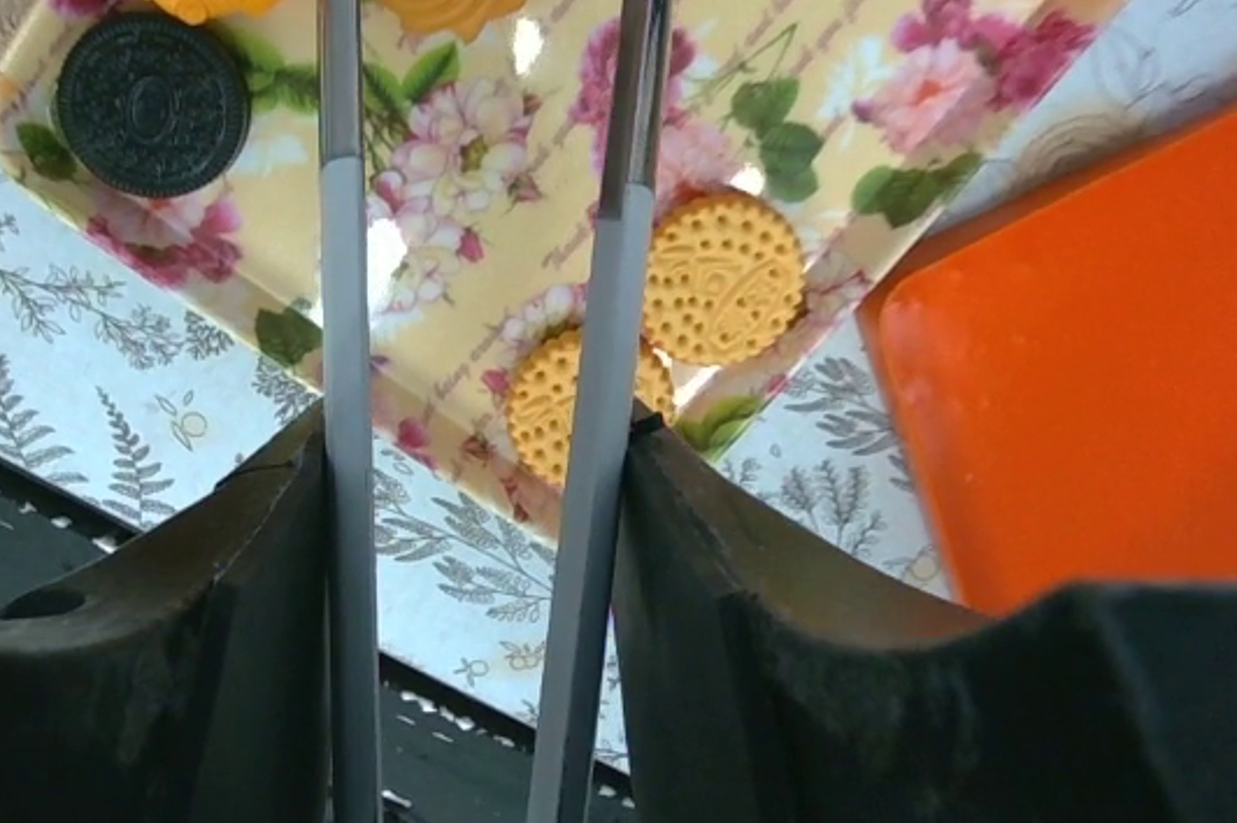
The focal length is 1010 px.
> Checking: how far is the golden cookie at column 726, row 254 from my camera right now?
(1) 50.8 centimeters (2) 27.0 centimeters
(2)
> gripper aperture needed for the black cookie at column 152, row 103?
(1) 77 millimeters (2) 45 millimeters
(2)
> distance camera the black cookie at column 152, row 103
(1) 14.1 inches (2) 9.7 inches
(2)
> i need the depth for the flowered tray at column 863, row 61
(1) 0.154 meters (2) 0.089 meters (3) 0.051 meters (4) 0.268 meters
(4)
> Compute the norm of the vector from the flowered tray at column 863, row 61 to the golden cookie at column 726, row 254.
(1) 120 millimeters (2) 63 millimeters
(2)
